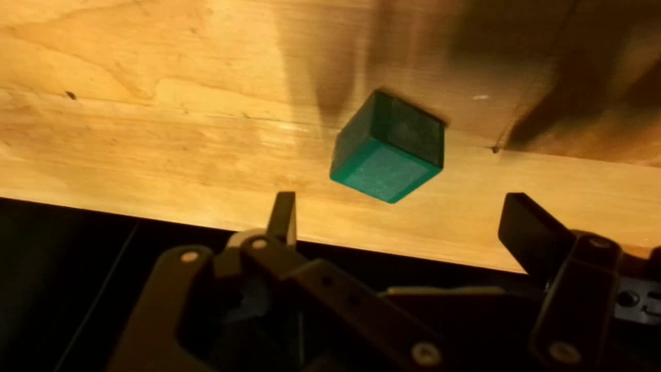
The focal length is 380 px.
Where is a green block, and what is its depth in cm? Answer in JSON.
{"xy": [387, 150], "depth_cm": 15.6}
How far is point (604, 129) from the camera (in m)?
0.17
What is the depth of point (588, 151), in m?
0.18
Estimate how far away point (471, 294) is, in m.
0.10
